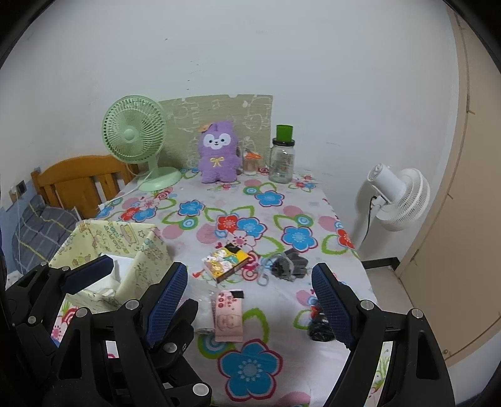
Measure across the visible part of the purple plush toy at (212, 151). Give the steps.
Real size: about 12.6 cm
Endpoints: (198, 152), (236, 151)
Size in the image = sqrt((236 - 198)^2 + (152 - 151)^2) = 38 px
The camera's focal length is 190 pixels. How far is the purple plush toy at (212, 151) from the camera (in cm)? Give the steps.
Distance from the camera = focal length * real size / size in the image = 190 * 12.6 / 38 = 63.0 cm
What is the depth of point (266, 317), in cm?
26.4
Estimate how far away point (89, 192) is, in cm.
74.2
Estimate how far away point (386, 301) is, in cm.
94.6
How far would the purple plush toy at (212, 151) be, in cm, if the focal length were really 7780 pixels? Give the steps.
Distance from the camera = focal length * real size / size in the image = 7780 * 12.6 / 38 = 2579.7 cm
